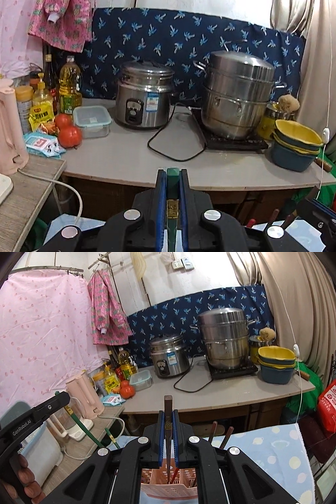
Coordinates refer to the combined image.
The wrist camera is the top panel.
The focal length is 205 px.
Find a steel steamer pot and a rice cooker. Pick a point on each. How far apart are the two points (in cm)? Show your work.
Steel steamer pot: pixel (238, 96), depth ≈ 71.2 cm
Rice cooker: pixel (143, 100), depth ≈ 78.5 cm
Offset in the image plane ≈ 35.3 cm
Depth offset = 78.5 − 71.2 = 7.3 cm
Straight-line distance = √(offset in the image plane² + depth offset²) = √(35.3² + 7.3²) = 36.0 cm
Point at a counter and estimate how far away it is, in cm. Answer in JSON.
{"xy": [135, 155], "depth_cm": 68.6}
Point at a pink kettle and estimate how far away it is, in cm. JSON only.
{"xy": [1, 125], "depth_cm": 37.9}
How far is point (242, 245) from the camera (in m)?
0.061
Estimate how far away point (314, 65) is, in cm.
86.3
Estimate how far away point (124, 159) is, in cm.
65.6
